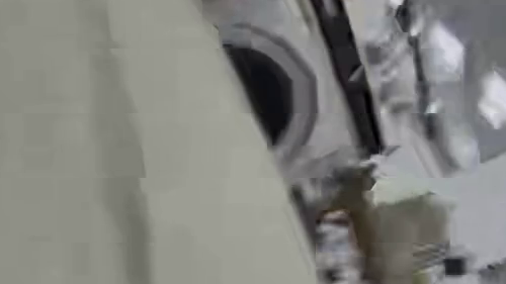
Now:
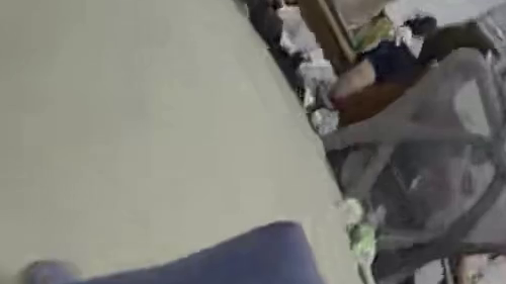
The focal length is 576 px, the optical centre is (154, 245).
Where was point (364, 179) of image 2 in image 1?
out of view
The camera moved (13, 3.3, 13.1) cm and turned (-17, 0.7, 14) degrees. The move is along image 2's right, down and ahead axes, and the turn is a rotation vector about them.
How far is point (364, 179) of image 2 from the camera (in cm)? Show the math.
Match in image 1: out of view, so can't triangulate
Estimated depth ≈ 135.7 cm
